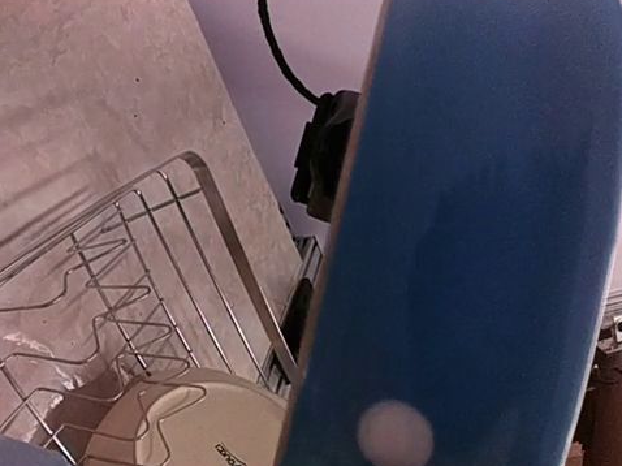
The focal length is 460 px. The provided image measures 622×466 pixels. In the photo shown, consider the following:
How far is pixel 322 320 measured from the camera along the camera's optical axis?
6.6 cm

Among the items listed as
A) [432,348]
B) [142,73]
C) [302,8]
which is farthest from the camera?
[302,8]

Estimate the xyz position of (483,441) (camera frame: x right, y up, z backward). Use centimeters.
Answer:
(2.6, -3.1, -6.0)

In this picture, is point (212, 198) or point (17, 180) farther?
point (212, 198)

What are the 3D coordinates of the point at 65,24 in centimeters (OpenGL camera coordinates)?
(-23.5, 20.4, -37.0)

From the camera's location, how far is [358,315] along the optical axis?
0.065 meters

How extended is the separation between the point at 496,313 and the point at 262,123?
0.714 meters

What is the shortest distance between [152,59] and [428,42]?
1.690 feet

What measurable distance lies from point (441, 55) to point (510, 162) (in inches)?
0.75

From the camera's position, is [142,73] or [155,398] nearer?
[155,398]

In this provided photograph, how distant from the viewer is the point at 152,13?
51.5 centimetres

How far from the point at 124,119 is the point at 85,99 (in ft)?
0.177

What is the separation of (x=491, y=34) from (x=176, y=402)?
12.51 inches

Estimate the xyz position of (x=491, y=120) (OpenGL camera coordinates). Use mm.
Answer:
(26, 17, -62)

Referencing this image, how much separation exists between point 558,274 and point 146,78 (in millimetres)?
512

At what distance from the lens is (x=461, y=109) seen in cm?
6.3

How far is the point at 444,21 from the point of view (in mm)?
65

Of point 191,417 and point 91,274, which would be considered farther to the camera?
point 91,274

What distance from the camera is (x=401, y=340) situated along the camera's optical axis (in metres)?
0.063

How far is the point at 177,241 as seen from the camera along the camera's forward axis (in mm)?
482

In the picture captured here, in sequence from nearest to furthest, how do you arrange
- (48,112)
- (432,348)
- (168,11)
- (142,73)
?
(432,348)
(48,112)
(142,73)
(168,11)

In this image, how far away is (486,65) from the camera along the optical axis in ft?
0.207

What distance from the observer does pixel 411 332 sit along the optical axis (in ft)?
0.206
